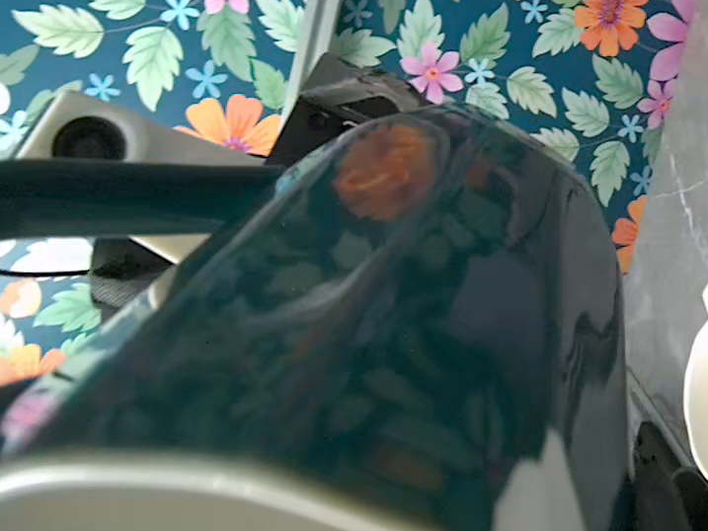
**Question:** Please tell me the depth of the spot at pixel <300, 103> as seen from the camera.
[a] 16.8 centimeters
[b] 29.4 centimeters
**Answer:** [b] 29.4 centimeters

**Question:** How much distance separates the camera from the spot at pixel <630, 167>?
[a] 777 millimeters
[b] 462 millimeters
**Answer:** [a] 777 millimeters

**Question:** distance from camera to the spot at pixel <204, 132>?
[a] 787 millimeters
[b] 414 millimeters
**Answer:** [a] 787 millimeters

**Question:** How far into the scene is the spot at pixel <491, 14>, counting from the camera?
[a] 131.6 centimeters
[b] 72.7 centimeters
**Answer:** [b] 72.7 centimeters

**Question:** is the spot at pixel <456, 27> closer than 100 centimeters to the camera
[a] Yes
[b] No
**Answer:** [a] Yes

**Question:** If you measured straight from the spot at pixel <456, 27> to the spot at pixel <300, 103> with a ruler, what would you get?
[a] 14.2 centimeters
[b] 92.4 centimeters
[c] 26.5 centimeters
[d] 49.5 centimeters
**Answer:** [d] 49.5 centimeters

